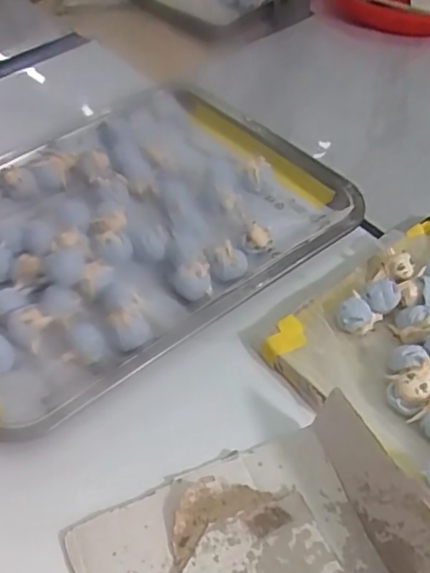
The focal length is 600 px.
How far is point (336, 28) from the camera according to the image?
0.72 meters

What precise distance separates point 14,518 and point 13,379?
99 mm

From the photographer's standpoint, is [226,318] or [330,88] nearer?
[226,318]

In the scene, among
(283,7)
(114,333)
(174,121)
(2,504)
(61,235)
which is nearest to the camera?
(2,504)

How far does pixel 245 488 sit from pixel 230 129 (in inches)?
13.97

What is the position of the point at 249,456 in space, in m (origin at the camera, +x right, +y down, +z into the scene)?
(0.022, 0.106, 0.365)

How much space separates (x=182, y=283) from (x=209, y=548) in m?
0.19

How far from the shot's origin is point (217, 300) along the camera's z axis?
1.426 ft

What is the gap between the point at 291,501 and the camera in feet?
1.12

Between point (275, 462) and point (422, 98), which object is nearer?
point (275, 462)

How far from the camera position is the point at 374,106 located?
0.62m

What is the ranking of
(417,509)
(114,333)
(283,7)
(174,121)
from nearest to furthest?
1. (417,509)
2. (114,333)
3. (174,121)
4. (283,7)

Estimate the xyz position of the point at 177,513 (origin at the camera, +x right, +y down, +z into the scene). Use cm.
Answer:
(-2.2, 13.2, 33.4)

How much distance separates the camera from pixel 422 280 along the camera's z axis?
43.6 centimetres

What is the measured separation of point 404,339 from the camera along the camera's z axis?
0.42 metres

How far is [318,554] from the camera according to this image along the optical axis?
0.33m

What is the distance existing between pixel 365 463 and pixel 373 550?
4.9 centimetres

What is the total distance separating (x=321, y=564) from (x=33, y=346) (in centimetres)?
23.2

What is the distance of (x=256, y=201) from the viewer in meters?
0.53

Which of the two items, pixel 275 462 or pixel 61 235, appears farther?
pixel 61 235

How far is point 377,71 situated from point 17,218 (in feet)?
1.34

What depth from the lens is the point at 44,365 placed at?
40.5 cm

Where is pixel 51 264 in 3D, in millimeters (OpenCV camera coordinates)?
(-122, -16, 438)
